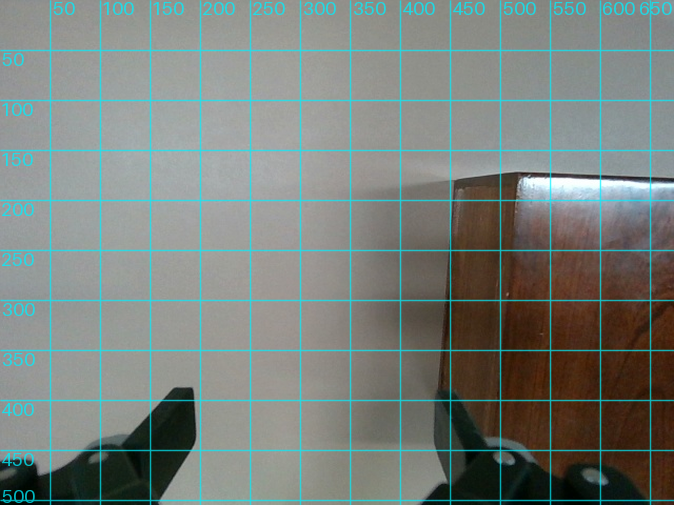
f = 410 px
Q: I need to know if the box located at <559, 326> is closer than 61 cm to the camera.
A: Yes
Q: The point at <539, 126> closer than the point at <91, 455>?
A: No
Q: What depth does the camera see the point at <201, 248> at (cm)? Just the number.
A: 59.2
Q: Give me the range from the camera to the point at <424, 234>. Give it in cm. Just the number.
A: 58.9
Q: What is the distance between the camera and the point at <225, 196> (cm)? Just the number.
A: 58.1
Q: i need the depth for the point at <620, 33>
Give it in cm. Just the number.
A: 55.0
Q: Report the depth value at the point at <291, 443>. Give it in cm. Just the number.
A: 63.7
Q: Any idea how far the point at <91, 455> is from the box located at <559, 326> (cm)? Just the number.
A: 39.6
